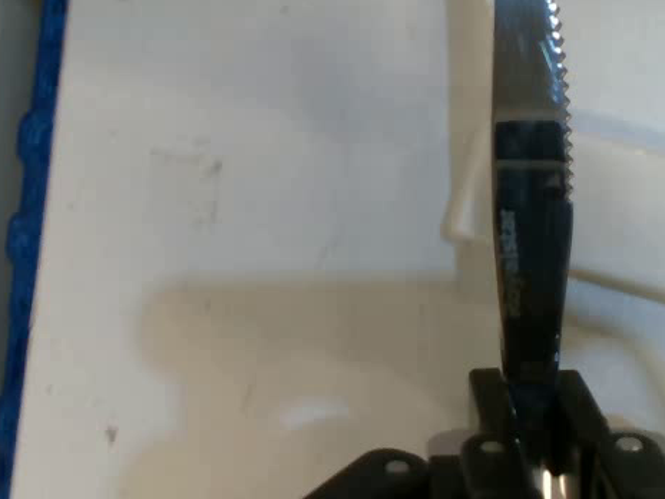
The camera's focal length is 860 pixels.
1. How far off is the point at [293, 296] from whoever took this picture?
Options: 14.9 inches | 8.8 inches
8.8 inches
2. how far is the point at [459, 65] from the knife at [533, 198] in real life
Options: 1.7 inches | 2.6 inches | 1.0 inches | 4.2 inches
2.6 inches
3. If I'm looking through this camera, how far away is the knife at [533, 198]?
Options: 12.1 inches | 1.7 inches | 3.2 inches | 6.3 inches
6.3 inches
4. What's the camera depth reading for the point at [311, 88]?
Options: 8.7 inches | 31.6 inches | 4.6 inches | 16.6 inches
8.7 inches
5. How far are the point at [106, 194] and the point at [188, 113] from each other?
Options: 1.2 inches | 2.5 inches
1.2 inches
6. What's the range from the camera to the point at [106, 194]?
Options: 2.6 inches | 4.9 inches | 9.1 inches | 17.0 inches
9.1 inches
